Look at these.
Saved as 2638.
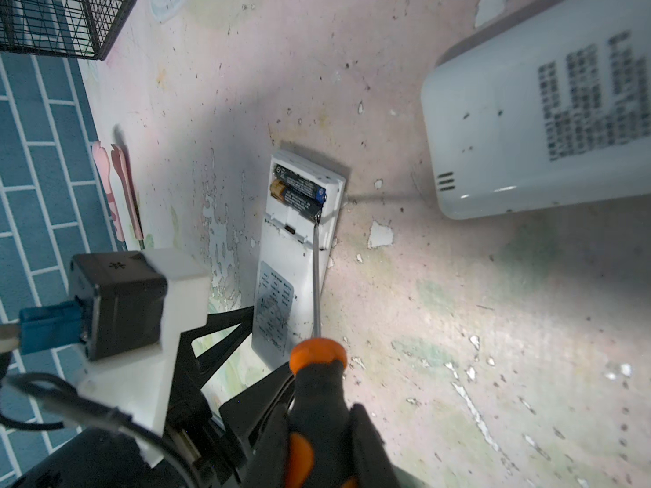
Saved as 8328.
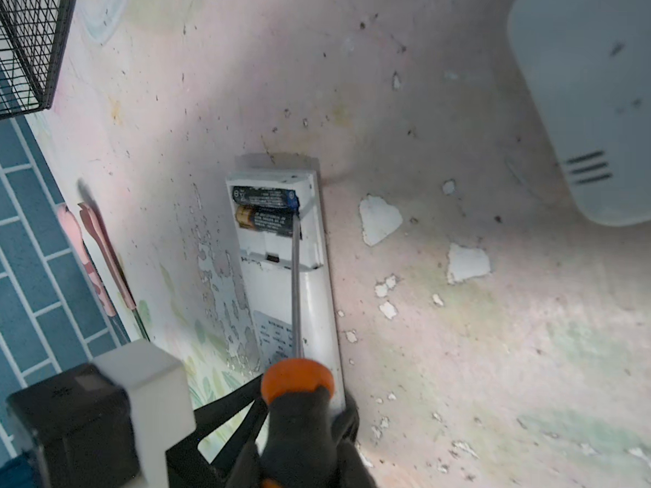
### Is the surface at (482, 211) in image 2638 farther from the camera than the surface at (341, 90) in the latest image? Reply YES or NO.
NO

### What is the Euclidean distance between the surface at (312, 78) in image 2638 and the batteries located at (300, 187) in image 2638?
2.2 inches

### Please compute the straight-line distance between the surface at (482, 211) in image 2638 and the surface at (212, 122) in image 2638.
8.5 inches

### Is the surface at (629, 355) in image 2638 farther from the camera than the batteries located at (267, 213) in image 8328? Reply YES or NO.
NO

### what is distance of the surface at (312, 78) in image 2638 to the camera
6.5 inches

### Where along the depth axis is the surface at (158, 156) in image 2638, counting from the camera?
13.0 inches

